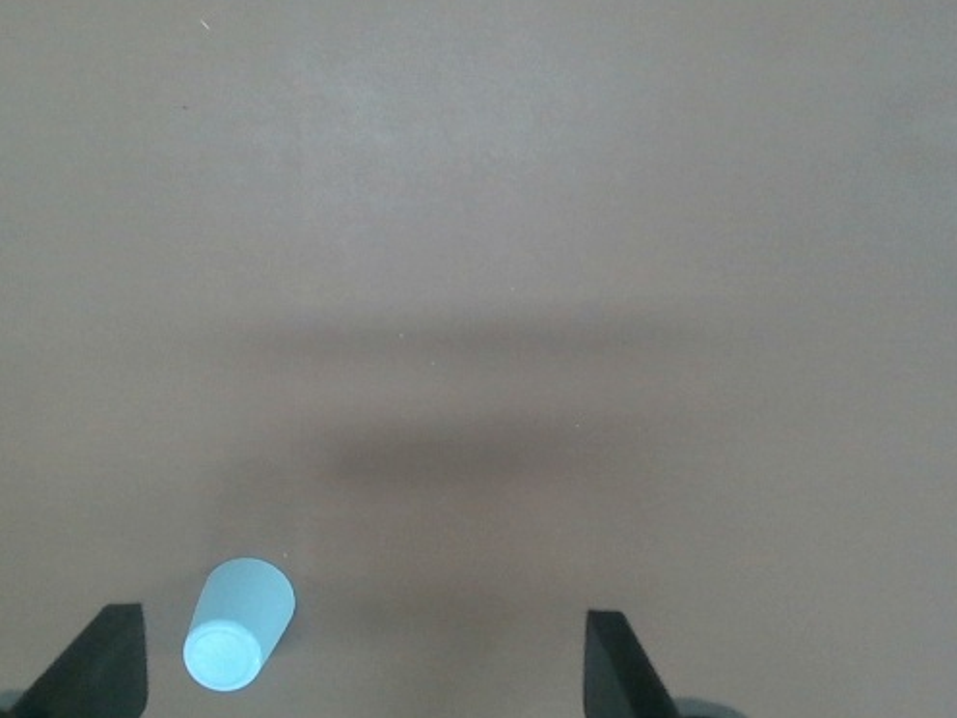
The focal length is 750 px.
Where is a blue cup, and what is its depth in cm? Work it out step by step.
Location: (240, 626)
Edge pixels: (205, 687), (268, 561)
Span in pixels = √((268 − 205)² + (687 − 561)²) = 141 px
True span ≈ 10.4 cm
Depth = focal length × true span / span in pixels = 750 × 10.4 / 141 = 55.3 cm
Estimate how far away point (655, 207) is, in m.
0.549
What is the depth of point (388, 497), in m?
0.594
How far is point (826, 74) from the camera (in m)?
0.531
